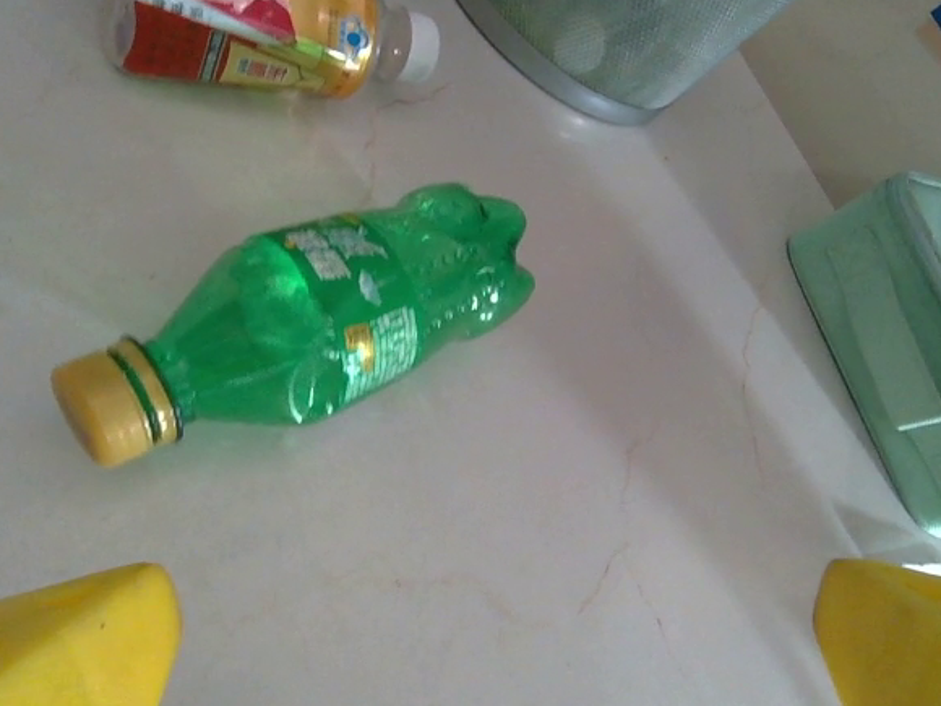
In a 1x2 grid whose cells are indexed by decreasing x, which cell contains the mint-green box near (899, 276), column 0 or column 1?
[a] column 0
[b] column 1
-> [a]
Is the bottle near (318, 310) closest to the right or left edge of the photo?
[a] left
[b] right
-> [a]
